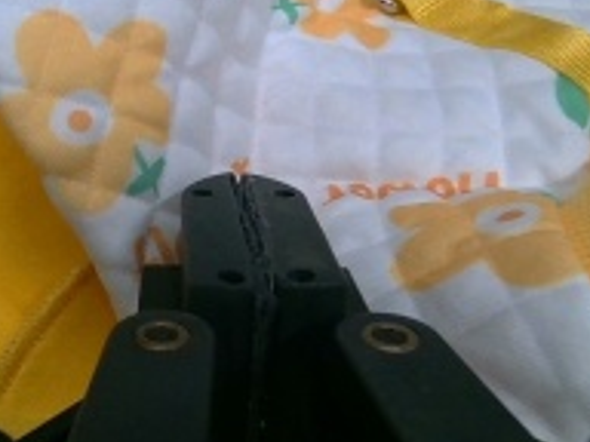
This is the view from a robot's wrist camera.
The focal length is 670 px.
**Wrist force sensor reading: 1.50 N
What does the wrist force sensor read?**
The wrist force sensor reads 1.50 N.

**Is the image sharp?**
No, the image is soft and somewhat blurry.

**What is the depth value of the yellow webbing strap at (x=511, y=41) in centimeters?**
12.6 cm

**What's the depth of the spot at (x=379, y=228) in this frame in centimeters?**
10.0 cm

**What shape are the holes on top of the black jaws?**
The holes are round.

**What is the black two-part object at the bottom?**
It is the gripper, with its two jaws close together.

